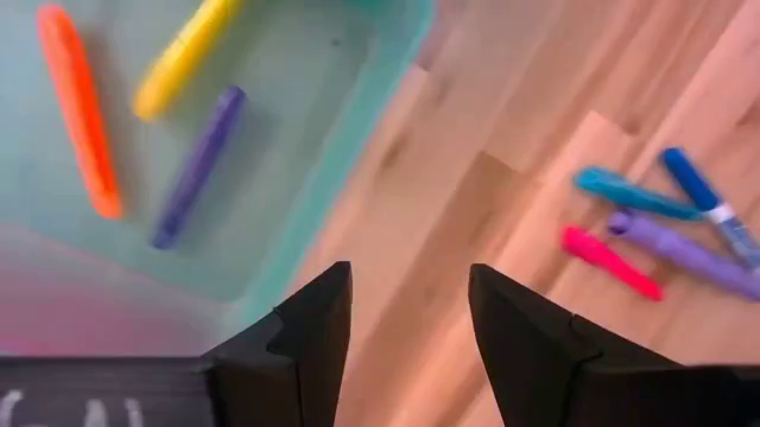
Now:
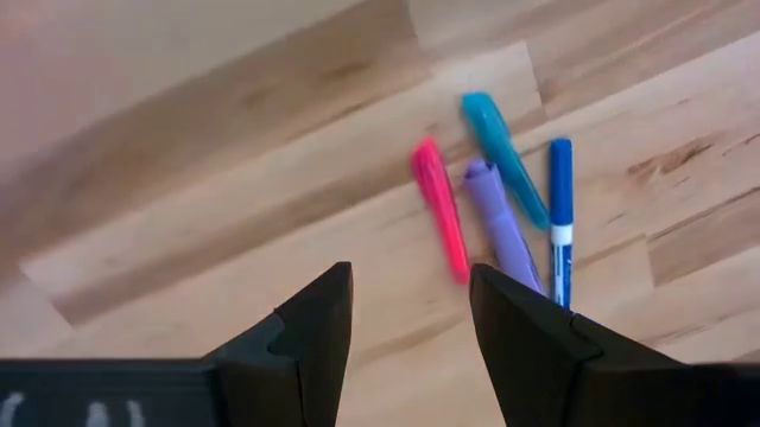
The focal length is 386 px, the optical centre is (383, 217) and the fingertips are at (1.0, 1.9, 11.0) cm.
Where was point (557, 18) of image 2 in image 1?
[605, 75]
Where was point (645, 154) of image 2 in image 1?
[746, 100]
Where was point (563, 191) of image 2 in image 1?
[696, 184]
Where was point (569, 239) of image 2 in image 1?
[727, 214]
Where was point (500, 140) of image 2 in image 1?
[620, 188]
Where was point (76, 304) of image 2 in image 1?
out of view
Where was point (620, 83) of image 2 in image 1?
[685, 76]
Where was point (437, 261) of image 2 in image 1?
[628, 297]
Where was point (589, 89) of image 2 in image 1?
[665, 97]
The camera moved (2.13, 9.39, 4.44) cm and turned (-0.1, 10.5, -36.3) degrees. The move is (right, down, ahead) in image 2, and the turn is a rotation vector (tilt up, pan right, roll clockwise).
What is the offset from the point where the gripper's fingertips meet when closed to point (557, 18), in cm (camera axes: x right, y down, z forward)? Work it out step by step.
In image 1: (605, 75)
Lens distortion: small
With the camera's turn undone = (605, 75) rotated by (0.1, -10.5, 36.3) degrees = (559, 211)
Parallax in y = 211 - 18 = 193 px
Pixels from centre = 211 - 217 = -6 px
Depth = (focal length × move down - pixels from centre × move ahead) / parallax = (386 × 9.39 - (-6) × 4.44) / 193 = (3624.54 - (-26.64)) / 193 = 3651.18 / 193 = 18.9 cm
Right of the camera ≈ 8.6 cm
Down from the camera ≈ -9.9 cm
From the fingertips = (right, down, depth) - fingertips = (8.6, -9.9, 18.9) - (1.0, 1.9, 11.0) = (7.6, -11.8, 7.9) cm
Would closing now pinch that exact spot? no
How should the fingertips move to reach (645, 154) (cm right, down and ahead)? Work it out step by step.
In image 1: (746, 100)
Lens distortion: small
With the camera's turn undone = (746, 100) rotated by (0.1, -10.5, 36.3) degrees = (633, 301)
Parallax in y = 301 - 154 = 147 px
Pixels from centre = 301 - 217 = 84 px
Depth = (focal length × move down - pixels from centre × move ahead) / parallax = (386 × 9.39 - 84 × 4.44) / 147 = (3624.54 - 372.96) / 147 = 3251.58 / 147 = 22.1 cm
Right of the camera ≈ 15.2 cm
Down from the camera ≈ -3.6 cm
From the fingertips = (right, down, depth) - fingertips = (15.2, -3.6, 22.1) - (1.0, 1.9, 11.0) = (14.2, -5.5, 11.1) cm
Would closing now pinch that exact spot? no
